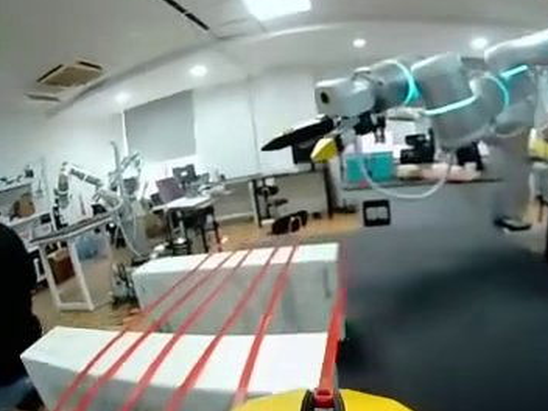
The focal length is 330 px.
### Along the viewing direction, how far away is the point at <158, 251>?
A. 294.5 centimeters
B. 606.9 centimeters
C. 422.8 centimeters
A

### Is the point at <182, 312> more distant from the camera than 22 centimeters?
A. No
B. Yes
B

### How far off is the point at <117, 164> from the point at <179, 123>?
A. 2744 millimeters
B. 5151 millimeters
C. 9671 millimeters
A

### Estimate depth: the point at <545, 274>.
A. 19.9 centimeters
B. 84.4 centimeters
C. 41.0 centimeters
C

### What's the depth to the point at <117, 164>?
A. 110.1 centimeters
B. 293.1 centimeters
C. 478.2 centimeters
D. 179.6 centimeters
B

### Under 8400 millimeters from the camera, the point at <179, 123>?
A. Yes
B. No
A

